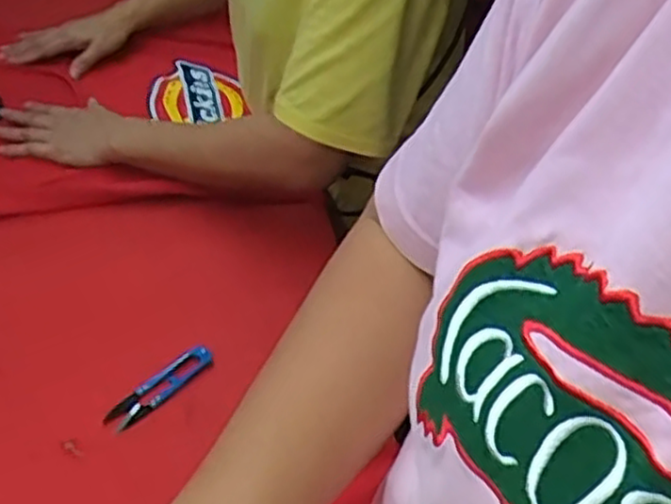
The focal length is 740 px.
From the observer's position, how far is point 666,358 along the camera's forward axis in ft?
0.635

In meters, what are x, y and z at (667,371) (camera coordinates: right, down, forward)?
(0.089, 0.032, 0.193)

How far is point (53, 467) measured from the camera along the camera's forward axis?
566 mm

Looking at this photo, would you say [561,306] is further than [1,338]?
No

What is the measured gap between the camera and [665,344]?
0.635 ft

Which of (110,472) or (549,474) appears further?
(110,472)

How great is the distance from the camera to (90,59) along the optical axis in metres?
0.929

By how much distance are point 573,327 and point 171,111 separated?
0.806m

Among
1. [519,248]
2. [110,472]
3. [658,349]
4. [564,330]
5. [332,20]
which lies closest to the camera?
[658,349]

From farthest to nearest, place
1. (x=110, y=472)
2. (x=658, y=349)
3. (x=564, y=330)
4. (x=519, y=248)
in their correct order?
(x=110, y=472), (x=519, y=248), (x=564, y=330), (x=658, y=349)

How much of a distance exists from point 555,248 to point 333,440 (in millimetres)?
168

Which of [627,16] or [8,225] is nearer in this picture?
[627,16]

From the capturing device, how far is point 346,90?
2.203ft

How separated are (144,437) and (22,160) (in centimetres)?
36.2

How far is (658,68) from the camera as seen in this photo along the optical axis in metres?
0.212

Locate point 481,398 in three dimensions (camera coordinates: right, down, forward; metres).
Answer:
(0.049, 0.049, 0.244)

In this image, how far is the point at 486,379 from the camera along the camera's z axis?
24.3 centimetres

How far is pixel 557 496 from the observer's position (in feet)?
0.718

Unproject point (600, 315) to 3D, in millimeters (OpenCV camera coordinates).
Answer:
(74, 18, 204)

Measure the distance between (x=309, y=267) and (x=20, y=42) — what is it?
48.5 cm

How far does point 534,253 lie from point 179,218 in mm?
573

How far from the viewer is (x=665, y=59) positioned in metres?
0.211

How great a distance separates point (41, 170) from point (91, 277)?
5.20 inches
